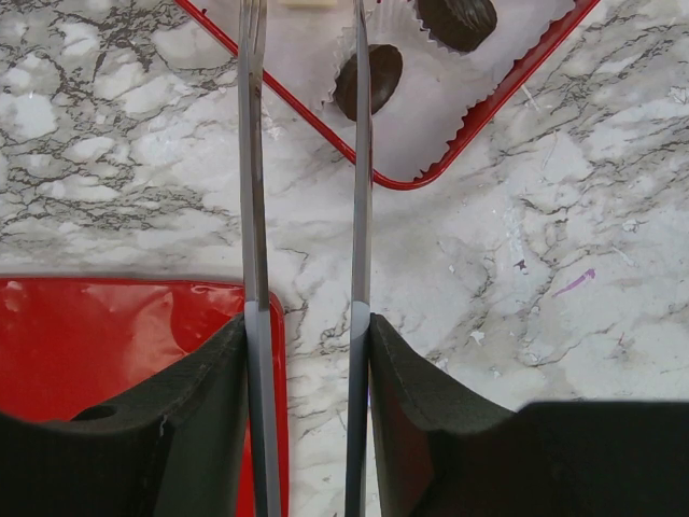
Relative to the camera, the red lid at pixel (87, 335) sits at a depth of 10.0 inches.
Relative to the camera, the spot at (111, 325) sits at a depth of 10.0 inches.
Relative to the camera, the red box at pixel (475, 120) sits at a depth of 9.0 inches.
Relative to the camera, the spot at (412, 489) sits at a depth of 2.5 inches.
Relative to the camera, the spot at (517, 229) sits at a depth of 10.0 inches.
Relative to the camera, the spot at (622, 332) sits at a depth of 10.7 inches.
